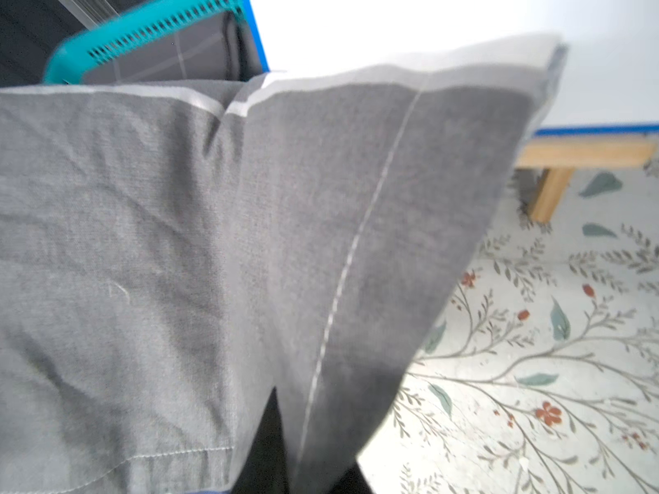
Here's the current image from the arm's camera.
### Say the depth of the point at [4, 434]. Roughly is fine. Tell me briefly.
It's roughly 108 mm from the lens.

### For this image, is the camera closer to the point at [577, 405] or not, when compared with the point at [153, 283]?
No

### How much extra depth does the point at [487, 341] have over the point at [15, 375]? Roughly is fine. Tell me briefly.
Approximately 140 mm.

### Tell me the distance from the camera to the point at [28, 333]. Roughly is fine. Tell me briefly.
Somewhere near 109 mm.

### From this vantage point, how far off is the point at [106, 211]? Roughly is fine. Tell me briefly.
Its depth is about 112 mm.

